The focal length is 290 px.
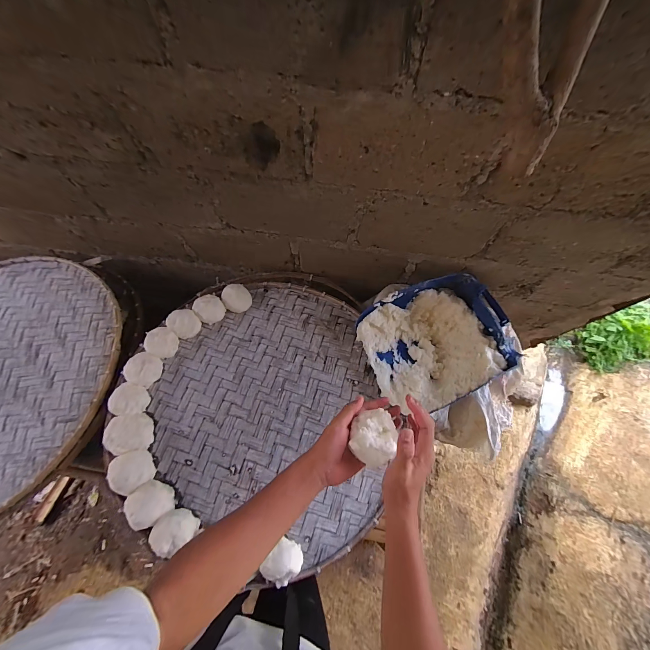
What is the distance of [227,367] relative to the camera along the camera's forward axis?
76.1 centimetres

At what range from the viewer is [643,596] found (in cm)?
107.7

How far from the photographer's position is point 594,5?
28.0 centimetres

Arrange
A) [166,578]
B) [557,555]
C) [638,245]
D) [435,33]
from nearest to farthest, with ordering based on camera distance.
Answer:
[166,578]
[435,33]
[638,245]
[557,555]

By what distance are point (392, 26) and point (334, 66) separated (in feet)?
0.272

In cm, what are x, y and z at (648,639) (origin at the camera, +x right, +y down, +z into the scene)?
(112.9, 110.1, 102.0)

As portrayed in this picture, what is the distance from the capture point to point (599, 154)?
45.1cm

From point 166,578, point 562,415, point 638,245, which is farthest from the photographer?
point 562,415

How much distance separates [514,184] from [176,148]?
62.5cm

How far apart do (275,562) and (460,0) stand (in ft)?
2.959

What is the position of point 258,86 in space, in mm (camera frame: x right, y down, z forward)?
(-98, -348, 425)

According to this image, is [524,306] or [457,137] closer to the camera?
[457,137]

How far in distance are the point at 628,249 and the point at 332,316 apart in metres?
0.680

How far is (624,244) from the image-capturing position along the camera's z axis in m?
0.618

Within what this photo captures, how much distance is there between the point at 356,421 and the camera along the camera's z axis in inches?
18.33

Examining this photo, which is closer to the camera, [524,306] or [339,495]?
[339,495]

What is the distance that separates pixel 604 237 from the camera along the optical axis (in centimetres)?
60.9

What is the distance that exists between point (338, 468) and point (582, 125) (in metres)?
0.613

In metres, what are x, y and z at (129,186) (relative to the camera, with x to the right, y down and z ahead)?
(-0.430, -0.307, 0.644)

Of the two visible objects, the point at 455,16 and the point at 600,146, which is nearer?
the point at 455,16

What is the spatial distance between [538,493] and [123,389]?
1.638 metres

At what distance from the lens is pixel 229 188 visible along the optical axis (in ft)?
2.031

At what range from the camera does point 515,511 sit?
4.192 ft
